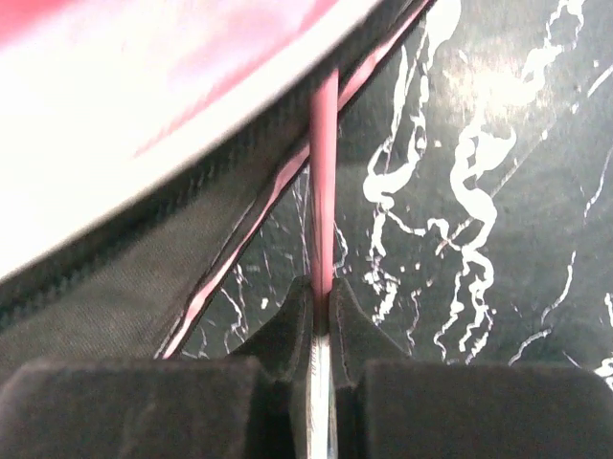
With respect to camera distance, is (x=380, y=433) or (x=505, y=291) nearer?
(x=380, y=433)

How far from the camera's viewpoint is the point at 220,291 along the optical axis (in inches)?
10.04

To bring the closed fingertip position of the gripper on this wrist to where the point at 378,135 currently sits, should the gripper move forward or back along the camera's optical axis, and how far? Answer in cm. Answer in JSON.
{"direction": "forward", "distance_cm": 3.0}

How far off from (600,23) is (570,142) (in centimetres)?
4.6

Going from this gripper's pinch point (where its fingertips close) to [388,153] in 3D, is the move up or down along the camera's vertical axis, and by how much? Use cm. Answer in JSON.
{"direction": "up", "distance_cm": 5.5}

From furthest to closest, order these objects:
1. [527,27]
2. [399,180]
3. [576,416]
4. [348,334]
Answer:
[399,180], [527,27], [348,334], [576,416]

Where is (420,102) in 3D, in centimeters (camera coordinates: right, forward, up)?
(4.7, 16.8, 5.2)

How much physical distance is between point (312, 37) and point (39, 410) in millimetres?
83

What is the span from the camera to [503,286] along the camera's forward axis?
22.0 centimetres

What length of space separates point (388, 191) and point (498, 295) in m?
0.092

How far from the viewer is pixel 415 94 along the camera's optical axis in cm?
16.6

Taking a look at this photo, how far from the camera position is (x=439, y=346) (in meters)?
0.258

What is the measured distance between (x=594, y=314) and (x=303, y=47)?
22.8cm

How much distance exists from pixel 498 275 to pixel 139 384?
0.217m

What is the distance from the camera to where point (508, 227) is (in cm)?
19.7

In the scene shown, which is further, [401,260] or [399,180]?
[401,260]

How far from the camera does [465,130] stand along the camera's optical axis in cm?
17.2

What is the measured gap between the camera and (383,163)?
187 millimetres

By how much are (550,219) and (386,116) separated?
0.312 feet

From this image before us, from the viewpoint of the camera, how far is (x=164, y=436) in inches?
1.19

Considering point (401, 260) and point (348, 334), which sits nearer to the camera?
point (348, 334)

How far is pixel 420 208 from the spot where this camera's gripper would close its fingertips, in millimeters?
77

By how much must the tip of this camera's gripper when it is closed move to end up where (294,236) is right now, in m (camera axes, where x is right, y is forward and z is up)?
(-0.012, 0.071, 0.018)

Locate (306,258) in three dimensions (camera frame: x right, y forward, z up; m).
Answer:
(0.000, 0.228, -0.016)

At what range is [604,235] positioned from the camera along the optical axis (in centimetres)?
19.2

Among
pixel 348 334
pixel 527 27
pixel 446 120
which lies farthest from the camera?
pixel 446 120

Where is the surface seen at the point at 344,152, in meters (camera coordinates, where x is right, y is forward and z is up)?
(0.017, 0.187, 0.035)
